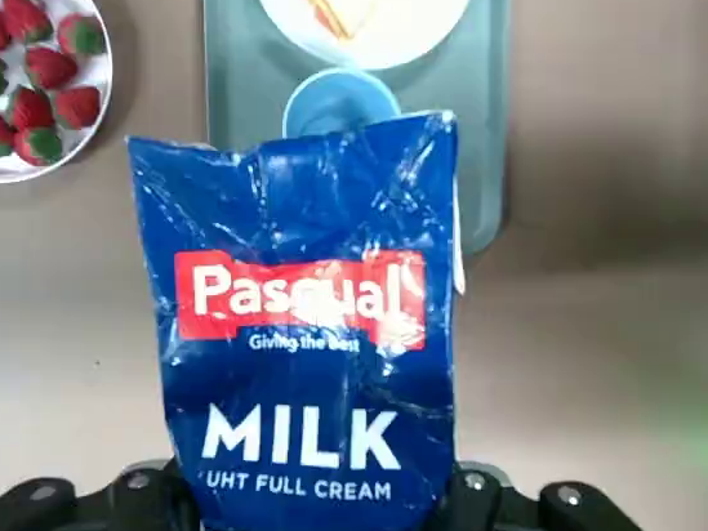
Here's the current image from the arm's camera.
What's the depth of the milk pack at <312, 299> in this frame (cm)?
Answer: 9.8
What's the depth of pixel <599, 66> in this frame (cm)?
Answer: 45.3
What's the depth of pixel <344, 135> in this frame (cm)?
Answer: 9.5
What's the depth of pixel <588, 94> in this frame (cm)?
Answer: 45.5
What's the depth of pixel <279, 262> in this frame (cm)?
Answer: 9.8
What's the depth of pixel <671, 218> in this frame (cm)?
Answer: 48.1
Distance of pixel <27, 321> from the lens (cm)?
Answer: 41.2
In this image, is pixel <115, 28> over 59 cm away from the camera? (yes/no)
Answer: No.
